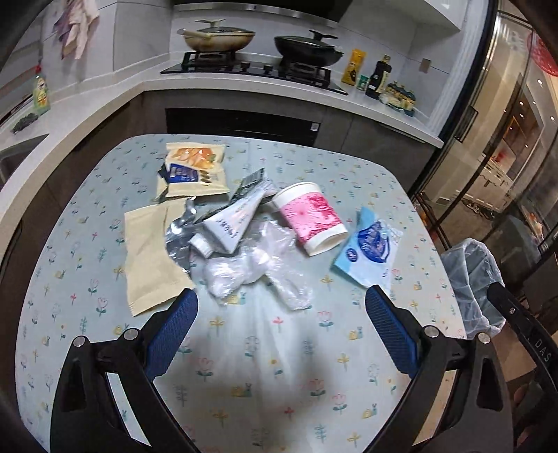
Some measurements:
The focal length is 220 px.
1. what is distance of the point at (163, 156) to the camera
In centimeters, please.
Depth: 36.2 cm.
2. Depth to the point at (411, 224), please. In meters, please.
Somewhere near 0.362 m.
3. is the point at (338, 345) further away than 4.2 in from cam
yes
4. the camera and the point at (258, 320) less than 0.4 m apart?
yes
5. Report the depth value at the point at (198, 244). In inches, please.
Close to 8.7 in.
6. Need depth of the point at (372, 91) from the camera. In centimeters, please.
88.5 cm.
